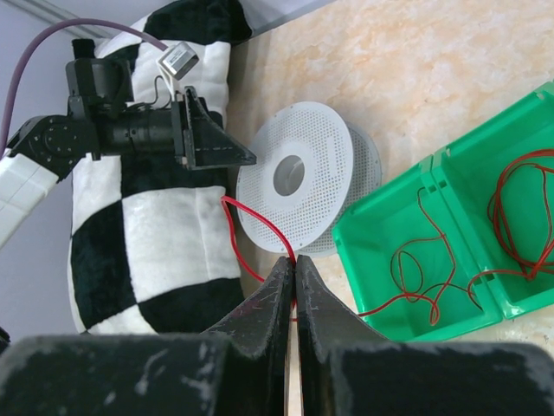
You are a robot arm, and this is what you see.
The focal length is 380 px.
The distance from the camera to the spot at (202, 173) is 0.57 m.
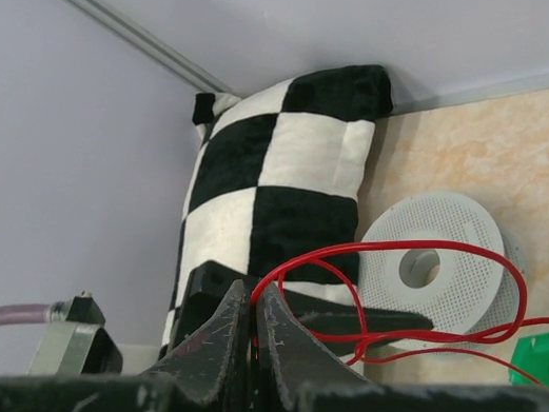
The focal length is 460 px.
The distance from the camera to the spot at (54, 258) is 0.77 m.
